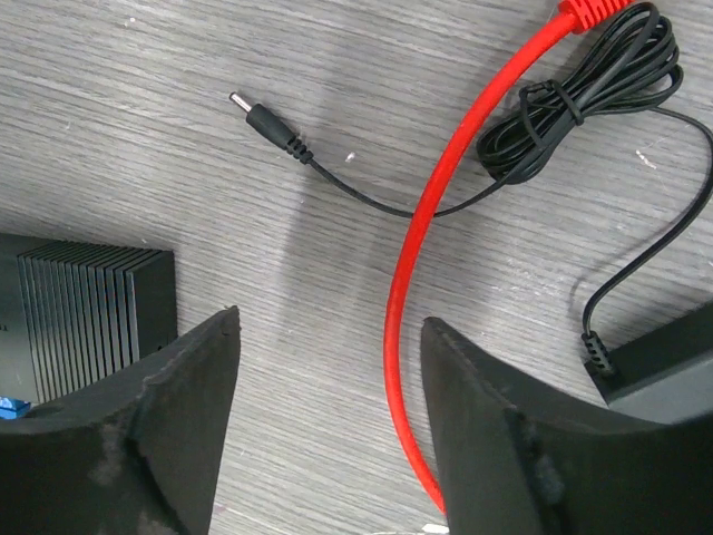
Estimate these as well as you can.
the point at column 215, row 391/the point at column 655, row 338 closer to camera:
point at column 215, row 391
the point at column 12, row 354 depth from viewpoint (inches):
7.4
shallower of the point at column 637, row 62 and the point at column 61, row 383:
point at column 637, row 62
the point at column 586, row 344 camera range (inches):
6.4
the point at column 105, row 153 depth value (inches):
7.3
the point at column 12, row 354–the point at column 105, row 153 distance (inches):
3.6
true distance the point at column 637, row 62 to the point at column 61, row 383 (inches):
9.1
